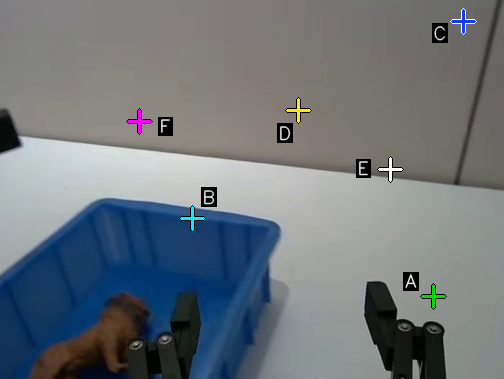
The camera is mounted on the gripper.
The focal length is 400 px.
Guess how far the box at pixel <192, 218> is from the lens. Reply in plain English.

The depth is 34.5 cm.

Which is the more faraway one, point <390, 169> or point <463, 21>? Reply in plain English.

Point <390, 169> is the more distant one.

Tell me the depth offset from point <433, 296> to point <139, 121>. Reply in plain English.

28.6 cm more distance.

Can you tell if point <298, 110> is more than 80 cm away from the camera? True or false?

False.

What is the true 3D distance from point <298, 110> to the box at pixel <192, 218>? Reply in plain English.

Just about 26.4 cm.

